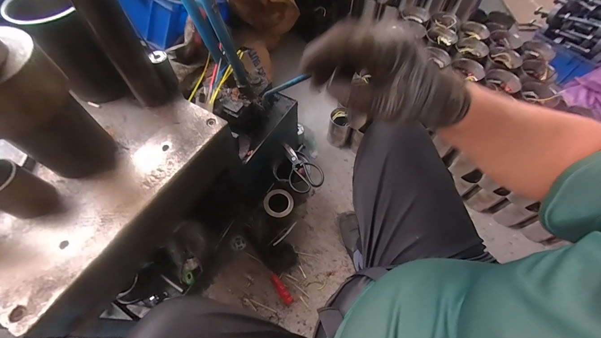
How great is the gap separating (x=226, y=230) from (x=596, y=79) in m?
1.56

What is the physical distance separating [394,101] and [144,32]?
80.7 cm

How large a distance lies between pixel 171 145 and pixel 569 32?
1732 mm

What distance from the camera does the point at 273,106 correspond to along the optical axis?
86.1 cm

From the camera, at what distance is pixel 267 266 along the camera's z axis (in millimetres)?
846

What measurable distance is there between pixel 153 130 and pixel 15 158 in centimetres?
23.2

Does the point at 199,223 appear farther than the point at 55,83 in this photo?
Yes

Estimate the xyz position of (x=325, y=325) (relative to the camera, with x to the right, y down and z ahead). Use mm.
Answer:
(36, 224, 392)

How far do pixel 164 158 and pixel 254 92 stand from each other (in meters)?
0.32

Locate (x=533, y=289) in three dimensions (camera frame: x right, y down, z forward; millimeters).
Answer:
(177, 92, 208)

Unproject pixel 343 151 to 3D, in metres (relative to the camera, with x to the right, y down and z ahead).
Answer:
(0.173, -0.069, 1.094)

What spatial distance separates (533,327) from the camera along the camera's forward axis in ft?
0.63

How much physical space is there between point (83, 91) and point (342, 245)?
0.79 meters

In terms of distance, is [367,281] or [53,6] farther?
[53,6]

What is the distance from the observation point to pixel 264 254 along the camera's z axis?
844mm

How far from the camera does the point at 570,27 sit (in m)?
1.23

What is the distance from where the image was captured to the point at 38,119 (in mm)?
381

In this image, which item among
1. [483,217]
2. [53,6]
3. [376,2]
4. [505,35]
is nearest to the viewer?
[53,6]

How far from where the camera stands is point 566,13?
4.090 ft

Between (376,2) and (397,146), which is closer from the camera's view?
(397,146)

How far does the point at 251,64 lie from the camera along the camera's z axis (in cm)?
112.6

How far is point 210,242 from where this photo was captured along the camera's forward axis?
2.679ft

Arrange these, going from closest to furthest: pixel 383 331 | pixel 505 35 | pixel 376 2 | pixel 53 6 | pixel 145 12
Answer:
pixel 383 331 < pixel 53 6 < pixel 145 12 < pixel 505 35 < pixel 376 2
